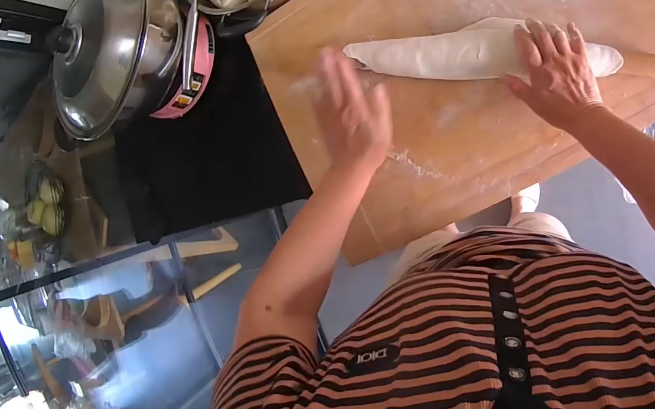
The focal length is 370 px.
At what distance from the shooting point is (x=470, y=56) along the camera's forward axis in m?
0.381

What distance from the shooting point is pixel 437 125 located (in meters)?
0.447

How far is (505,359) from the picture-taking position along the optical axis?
0.187m

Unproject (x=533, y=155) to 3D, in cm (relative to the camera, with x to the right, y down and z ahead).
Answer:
(25.8, -6.0, 40.9)

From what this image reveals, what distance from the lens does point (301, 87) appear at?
495mm

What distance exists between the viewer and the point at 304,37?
1.613 feet

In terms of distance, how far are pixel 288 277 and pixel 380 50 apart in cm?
28.6

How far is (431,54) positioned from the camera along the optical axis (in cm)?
39.8

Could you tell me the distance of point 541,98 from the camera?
349mm

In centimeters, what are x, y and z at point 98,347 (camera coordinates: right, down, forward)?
(-113.0, 67.9, 141.8)

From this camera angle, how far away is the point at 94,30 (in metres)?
0.386

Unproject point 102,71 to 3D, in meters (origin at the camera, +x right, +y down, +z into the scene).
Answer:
(-0.327, -0.174, 0.424)

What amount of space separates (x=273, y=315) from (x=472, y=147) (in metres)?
0.311

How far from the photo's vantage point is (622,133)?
0.263 metres
